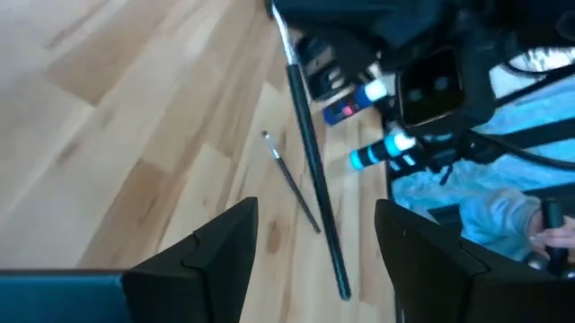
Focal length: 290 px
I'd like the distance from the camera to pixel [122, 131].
8.8 inches

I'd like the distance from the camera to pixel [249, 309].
10.1 inches

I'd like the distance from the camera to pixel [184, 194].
9.7 inches

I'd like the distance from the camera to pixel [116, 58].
9.4 inches

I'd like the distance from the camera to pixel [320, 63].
9.4 inches

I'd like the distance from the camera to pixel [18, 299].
1.4 inches

